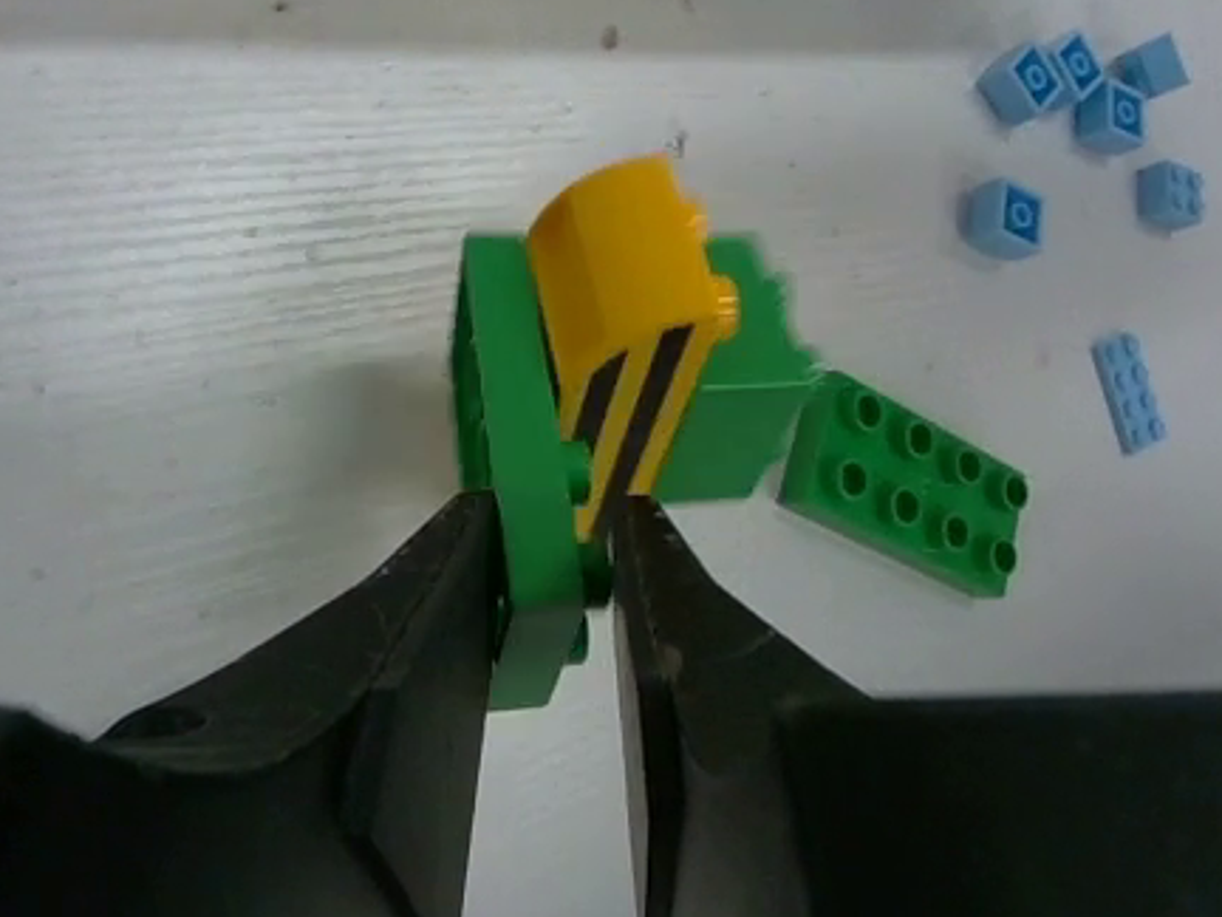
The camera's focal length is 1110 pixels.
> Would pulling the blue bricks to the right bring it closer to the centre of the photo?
no
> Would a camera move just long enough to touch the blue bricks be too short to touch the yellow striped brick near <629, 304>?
no
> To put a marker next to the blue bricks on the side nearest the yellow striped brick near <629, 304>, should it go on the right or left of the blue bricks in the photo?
left
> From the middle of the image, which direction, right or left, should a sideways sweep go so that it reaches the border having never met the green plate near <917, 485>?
left
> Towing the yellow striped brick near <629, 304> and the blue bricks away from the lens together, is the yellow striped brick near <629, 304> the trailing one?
yes
